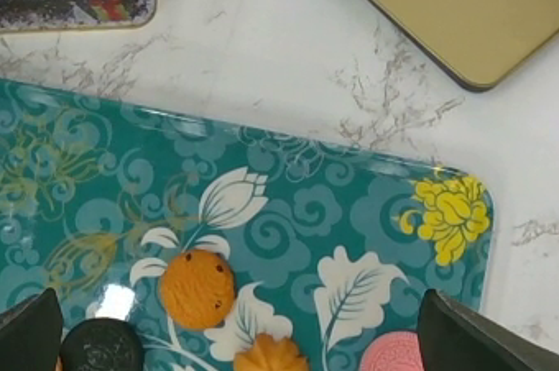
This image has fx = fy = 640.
**Can you see if the black cookie near (102, 352) is left of the fingertips? Reply YES or NO.**
YES

**The teal tray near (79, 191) — how far ahead of the fingertips along the approach axis? (Unit: inches) Leave out the unit.**
6.9

**Which side of the fingers is the teal tray on, and how far over? (Unit: inches)**
3.6 left

**Tool tip moves 6 inches along its heading. Still short of the black cookie near (102, 352) afterwards? Reply YES or NO.**
NO

